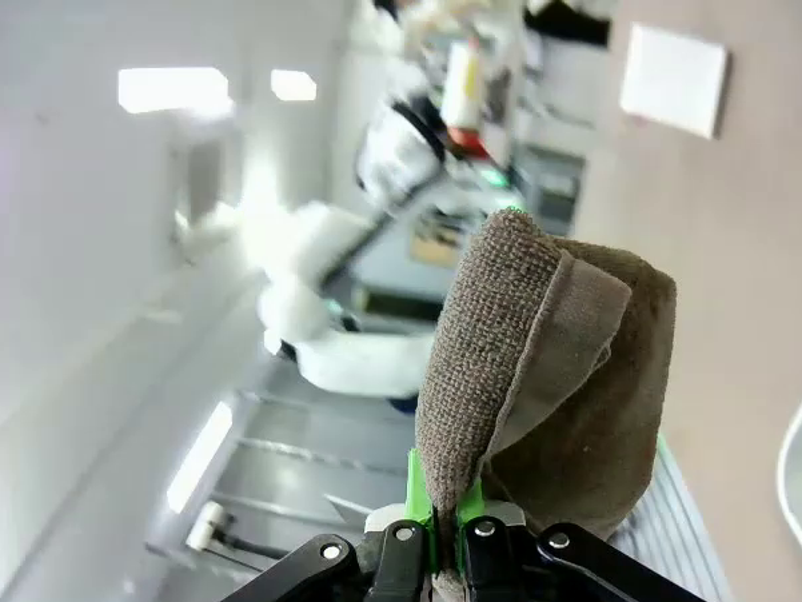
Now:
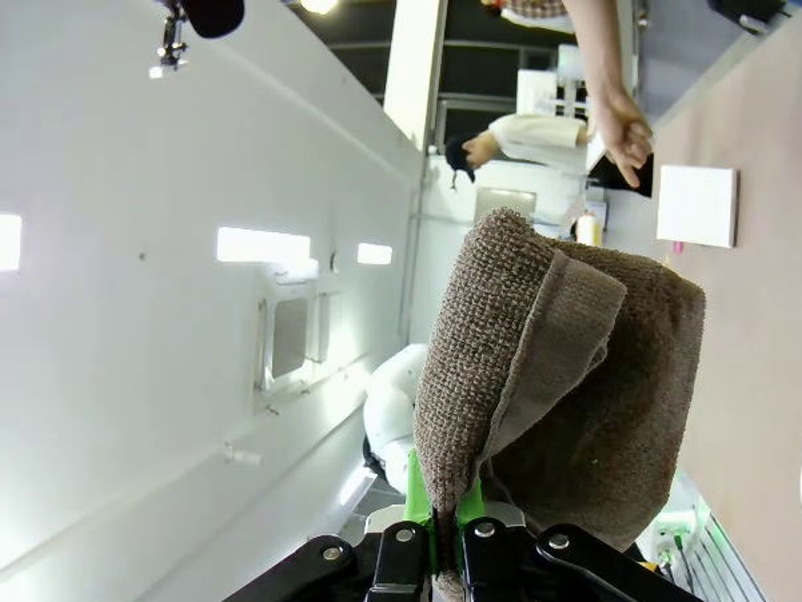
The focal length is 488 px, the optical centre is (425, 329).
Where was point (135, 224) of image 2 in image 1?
[33, 91]
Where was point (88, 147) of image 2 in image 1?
out of view
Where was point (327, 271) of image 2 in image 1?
[244, 109]
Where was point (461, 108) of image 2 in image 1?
out of view
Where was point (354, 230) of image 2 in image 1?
[272, 61]
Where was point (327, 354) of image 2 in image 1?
[244, 196]
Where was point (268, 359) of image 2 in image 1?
[184, 209]
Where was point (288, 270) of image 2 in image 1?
[202, 112]
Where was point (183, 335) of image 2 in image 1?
[91, 198]
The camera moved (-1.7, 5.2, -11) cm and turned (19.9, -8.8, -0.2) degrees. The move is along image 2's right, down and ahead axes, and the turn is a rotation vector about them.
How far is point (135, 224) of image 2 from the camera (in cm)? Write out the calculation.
Match in image 1: (33, 91)
Lens distortion: too large to triangulate
Depth by eye ≈ 173.2 cm
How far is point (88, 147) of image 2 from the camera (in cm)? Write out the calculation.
Match in image 1: out of view, so can't triangulate
Depth by eye ≈ 141.0 cm
